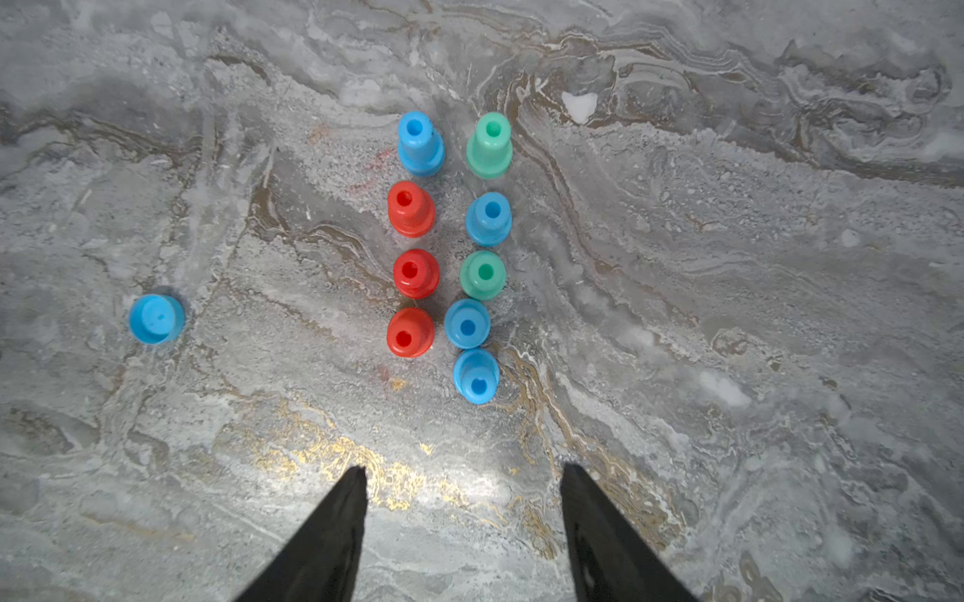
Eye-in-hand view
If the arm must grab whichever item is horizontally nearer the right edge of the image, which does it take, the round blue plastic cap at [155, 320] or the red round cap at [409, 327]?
the red round cap
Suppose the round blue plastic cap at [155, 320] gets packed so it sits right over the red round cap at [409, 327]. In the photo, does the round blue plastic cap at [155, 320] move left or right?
right
